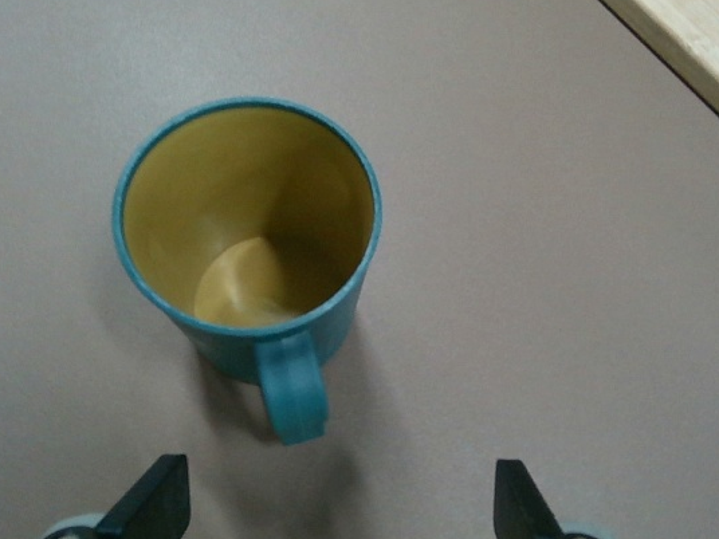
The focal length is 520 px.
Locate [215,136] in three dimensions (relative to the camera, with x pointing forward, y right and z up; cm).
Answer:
(18.3, -5.0, 4.6)

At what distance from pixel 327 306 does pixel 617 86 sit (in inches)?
10.79

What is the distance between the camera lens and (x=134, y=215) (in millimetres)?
165

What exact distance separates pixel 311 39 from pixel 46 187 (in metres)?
0.169

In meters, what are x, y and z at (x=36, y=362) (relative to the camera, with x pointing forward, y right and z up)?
(0.228, -0.141, -0.041)

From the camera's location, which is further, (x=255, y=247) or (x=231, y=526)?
(x=255, y=247)

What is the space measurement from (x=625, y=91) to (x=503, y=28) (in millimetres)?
86

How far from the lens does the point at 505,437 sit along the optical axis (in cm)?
23.1

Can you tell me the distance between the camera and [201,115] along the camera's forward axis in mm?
172

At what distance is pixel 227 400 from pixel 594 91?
0.279m

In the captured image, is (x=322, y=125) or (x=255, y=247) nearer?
(x=322, y=125)

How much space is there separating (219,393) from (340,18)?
236mm

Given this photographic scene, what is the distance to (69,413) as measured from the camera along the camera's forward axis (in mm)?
221

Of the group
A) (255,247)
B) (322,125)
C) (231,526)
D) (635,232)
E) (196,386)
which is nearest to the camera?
(322,125)

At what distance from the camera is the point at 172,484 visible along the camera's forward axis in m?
0.138

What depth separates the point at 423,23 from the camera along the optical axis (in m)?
0.330

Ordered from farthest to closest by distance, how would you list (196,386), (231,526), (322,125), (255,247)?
1. (255,247)
2. (196,386)
3. (231,526)
4. (322,125)

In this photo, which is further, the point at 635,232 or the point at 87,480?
the point at 635,232

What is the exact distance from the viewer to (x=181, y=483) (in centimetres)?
14.5

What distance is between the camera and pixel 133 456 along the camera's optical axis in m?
0.216

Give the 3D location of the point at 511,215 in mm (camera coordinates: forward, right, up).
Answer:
(279, 82, 29)

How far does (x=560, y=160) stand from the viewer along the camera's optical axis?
0.297 m

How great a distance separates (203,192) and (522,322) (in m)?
0.160
